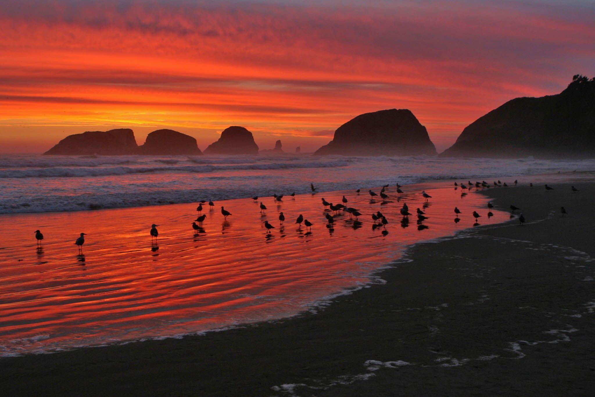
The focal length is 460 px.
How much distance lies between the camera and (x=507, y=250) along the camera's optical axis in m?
11.7

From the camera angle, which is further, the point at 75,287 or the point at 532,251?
the point at 532,251

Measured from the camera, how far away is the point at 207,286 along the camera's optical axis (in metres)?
9.06

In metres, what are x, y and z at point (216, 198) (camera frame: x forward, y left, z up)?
(30.33, 5.37, 0.00)

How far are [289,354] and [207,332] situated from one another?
1451 millimetres

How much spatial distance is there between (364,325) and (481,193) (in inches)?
1078

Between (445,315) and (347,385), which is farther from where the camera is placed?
(445,315)

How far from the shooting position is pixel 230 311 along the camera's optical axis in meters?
7.48

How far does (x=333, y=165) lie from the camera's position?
70875 mm

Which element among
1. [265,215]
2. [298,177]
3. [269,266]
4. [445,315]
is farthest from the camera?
[298,177]

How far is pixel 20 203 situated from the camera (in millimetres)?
23859

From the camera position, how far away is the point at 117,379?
5.04 meters

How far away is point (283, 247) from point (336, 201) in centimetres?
1391

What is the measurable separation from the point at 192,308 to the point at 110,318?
128 cm

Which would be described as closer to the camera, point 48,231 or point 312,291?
point 312,291

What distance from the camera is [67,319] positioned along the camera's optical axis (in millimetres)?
7215

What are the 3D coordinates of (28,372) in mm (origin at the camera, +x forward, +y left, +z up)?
(5277, 3093, -2001)

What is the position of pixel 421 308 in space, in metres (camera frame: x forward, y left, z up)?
(7.22, -1.95, -1.73)

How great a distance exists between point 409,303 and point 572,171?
192ft

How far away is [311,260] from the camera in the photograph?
450 inches

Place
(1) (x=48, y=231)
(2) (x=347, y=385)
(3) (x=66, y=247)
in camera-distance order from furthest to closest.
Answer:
1. (1) (x=48, y=231)
2. (3) (x=66, y=247)
3. (2) (x=347, y=385)

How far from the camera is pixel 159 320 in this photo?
23.2 ft

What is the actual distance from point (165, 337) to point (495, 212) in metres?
18.0
